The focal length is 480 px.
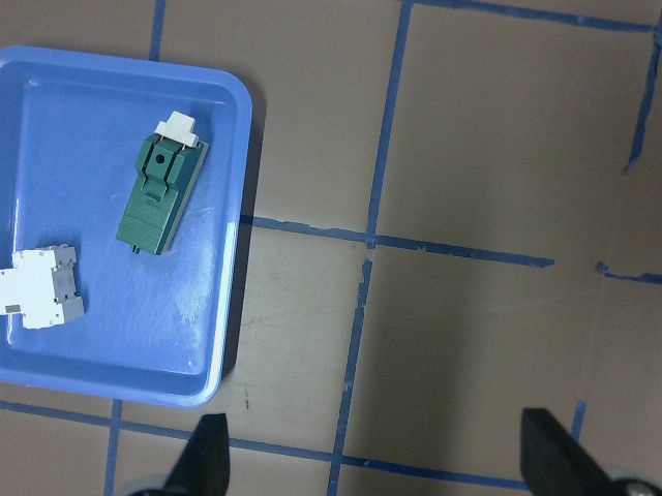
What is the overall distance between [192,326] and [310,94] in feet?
0.868

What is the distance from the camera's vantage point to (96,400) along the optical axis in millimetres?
511

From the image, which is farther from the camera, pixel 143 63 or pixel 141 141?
pixel 141 141

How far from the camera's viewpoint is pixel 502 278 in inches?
19.03

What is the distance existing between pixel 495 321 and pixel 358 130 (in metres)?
0.238

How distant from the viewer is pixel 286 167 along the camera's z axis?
0.482m

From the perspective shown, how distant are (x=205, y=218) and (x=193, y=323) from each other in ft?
0.361

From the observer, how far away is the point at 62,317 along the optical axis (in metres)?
0.468

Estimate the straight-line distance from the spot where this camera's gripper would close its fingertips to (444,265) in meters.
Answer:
0.342

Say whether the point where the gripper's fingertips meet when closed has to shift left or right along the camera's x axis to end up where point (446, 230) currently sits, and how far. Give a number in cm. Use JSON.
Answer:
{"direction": "right", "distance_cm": 10.0}

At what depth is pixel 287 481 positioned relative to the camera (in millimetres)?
511

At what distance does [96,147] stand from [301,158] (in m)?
0.208

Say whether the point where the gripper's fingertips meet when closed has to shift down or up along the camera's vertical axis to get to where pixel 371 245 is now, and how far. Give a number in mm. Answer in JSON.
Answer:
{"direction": "up", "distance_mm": 62}

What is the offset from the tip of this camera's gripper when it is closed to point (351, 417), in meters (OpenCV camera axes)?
(0.006, 0.119, 0.342)

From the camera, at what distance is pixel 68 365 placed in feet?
1.644

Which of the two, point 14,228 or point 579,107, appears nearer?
point 579,107

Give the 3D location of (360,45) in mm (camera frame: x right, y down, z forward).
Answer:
(26, -200, 469)

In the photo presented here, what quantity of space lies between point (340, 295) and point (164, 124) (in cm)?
23.6

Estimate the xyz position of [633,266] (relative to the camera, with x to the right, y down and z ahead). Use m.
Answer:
(0.299, 0.016, 0.478)

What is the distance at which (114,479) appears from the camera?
51.9 cm

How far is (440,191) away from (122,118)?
0.327 meters

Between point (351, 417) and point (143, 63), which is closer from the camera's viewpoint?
point (143, 63)

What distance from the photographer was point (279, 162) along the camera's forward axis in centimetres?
48.1

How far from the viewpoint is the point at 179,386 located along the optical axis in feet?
1.595

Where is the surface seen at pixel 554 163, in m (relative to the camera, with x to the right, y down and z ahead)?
(0.217, -0.085, 0.472)
